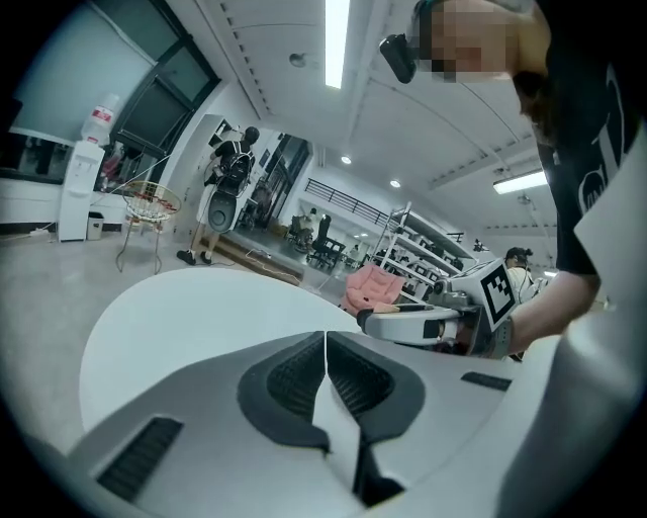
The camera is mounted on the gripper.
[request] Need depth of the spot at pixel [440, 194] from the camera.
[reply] roughly 277 cm
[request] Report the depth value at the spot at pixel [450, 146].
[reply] roughly 159 cm
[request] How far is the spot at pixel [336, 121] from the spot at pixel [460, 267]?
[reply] roughly 379 cm
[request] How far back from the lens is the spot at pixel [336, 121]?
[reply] roughly 223 cm
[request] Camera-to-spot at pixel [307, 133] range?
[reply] roughly 261 cm
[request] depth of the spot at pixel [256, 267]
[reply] roughly 224 cm
